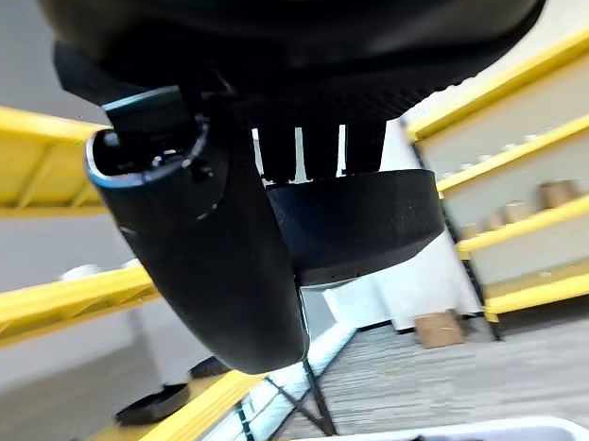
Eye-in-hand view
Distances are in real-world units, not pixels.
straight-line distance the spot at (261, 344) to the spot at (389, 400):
187.0 centimeters
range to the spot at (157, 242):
6.4 centimeters
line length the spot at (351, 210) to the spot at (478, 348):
204.6 centimeters
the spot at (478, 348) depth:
165.9 centimeters
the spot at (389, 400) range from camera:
158.2 centimeters
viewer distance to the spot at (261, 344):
9.1 centimeters
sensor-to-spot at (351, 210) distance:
9.2 centimeters
